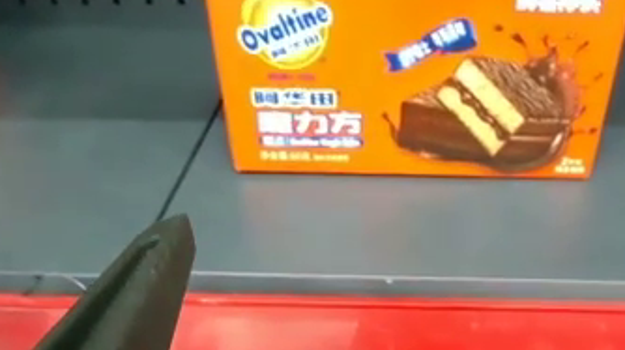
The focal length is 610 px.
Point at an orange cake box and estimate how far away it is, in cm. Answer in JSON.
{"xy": [418, 51], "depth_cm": 28.0}
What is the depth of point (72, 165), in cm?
31.4
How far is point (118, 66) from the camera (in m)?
0.415
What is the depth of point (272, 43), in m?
0.279
